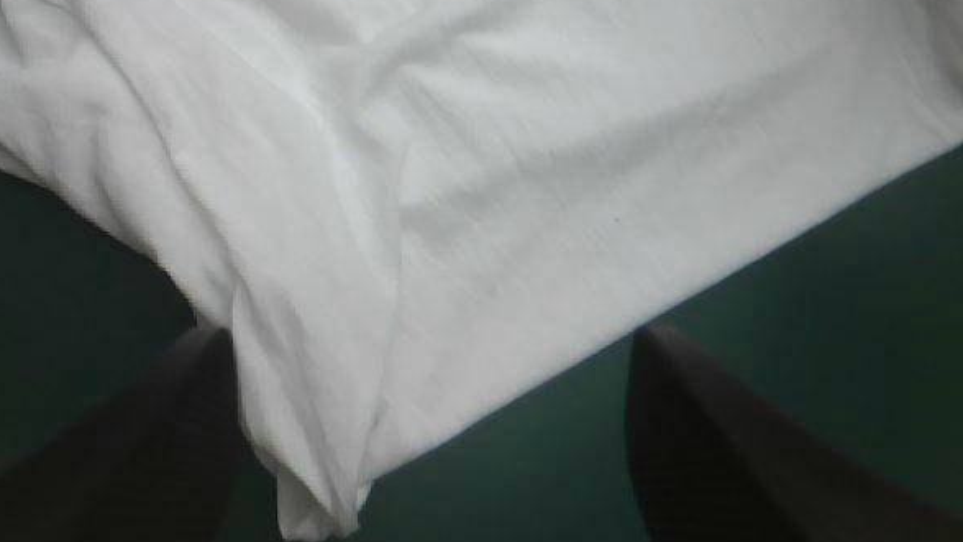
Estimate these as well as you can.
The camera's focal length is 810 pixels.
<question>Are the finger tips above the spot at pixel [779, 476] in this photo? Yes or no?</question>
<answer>Yes</answer>
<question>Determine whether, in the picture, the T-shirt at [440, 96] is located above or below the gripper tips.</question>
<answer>Above</answer>
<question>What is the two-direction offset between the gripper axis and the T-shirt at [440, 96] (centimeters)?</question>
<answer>0.5 centimeters right, 2.5 centimeters down</answer>
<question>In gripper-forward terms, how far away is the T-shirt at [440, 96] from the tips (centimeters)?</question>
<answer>24.9 centimeters</answer>
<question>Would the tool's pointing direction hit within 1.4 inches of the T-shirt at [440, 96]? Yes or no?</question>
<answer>Yes</answer>
